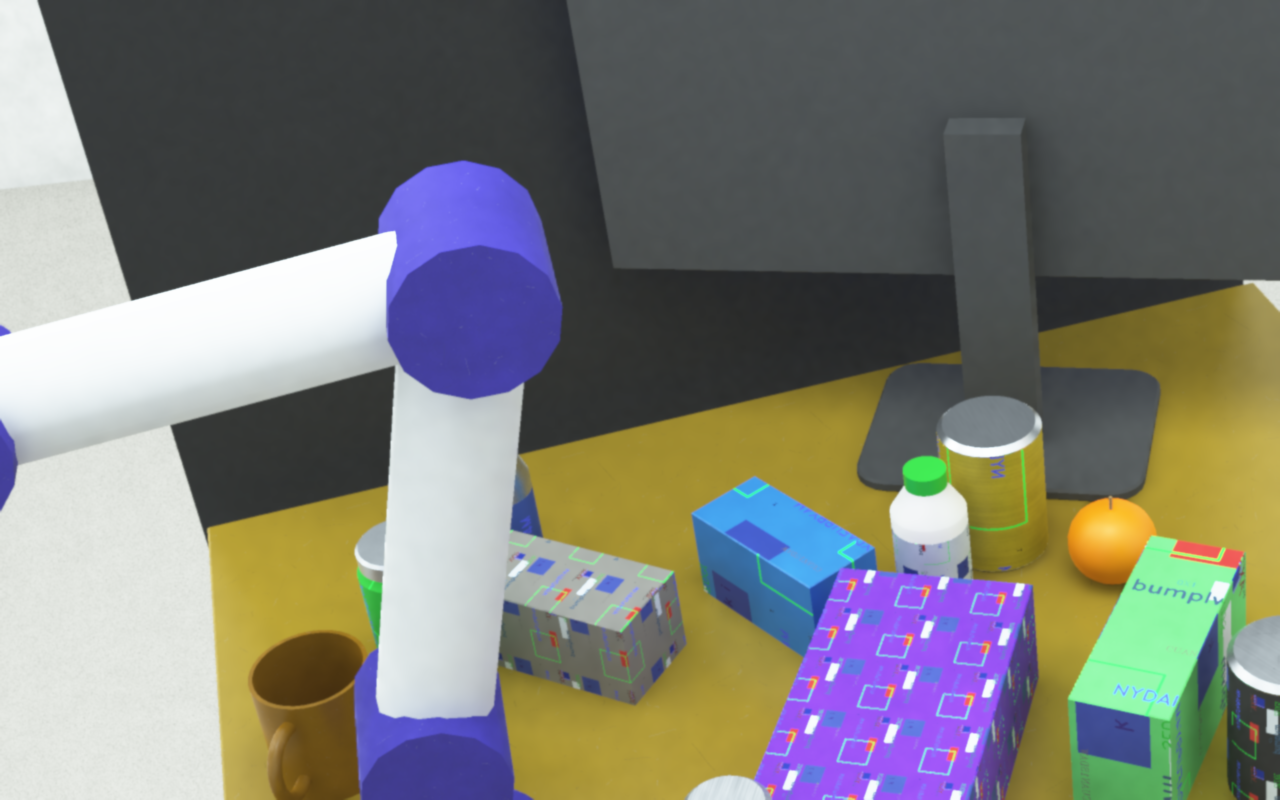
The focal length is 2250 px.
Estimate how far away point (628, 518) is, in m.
1.75
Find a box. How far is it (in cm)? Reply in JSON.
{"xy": [1157, 675], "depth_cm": 137.1}
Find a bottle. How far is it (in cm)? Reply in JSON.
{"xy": [930, 523], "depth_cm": 155.0}
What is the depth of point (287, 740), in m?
1.48
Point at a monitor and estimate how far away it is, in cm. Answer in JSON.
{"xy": [949, 174], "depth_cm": 161.8}
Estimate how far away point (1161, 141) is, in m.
1.59
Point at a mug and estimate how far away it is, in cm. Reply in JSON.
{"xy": [314, 730], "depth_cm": 148.9}
